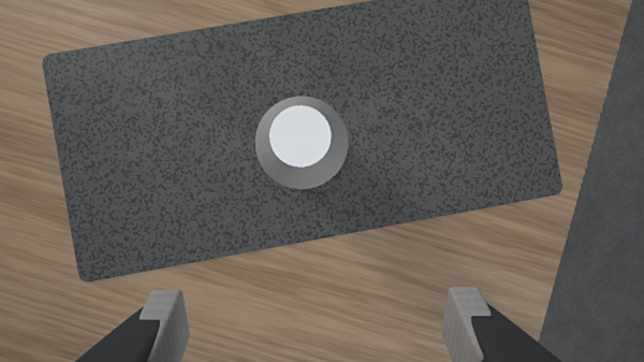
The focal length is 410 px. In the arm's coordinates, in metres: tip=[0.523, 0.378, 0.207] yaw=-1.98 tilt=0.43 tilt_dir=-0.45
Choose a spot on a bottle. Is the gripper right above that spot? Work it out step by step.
Bottle: pixel (302, 142)
Spot straight below the gripper: (310, 213)
Gap right in the image ~ -0.005 m
Gap up in the image ~ 0.054 m
Image right, in the arm's axes = (cos(yaw), sin(yaw)) = (cos(-1.98), sin(-1.98)) = (-0.398, -0.917)
Image up, in the arm's axes = (-sin(yaw), cos(yaw)) = (0.917, -0.398)
Move = gap right * image right + gap up * image up = -0.005 * (-0.398, -0.917) + 0.054 * (0.917, -0.398) = (0.052, -0.017) m
Target = tip + move = (0.523, 0.378) + (0.052, -0.017) = (0.575, 0.361) m
Distance to move = sqrt(0.052**2 + (-0.017)**2) = 0.055 m
Lined up (within 0.02 m)? 0.055 >= 0.02, so no
